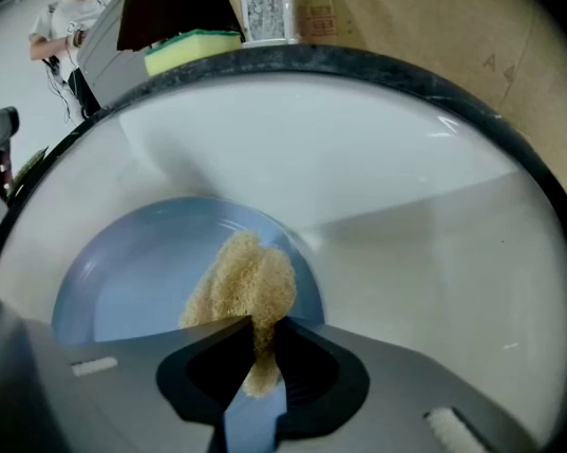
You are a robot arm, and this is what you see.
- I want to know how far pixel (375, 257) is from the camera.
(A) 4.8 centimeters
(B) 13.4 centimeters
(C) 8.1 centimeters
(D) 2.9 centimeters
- B
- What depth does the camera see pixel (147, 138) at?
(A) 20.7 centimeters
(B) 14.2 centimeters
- B
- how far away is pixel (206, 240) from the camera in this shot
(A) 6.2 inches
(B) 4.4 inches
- A
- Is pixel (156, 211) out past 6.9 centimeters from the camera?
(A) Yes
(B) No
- A
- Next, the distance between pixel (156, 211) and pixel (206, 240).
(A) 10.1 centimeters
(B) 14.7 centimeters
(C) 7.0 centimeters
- C
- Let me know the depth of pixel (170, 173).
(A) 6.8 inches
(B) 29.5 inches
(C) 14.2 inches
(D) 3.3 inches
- A
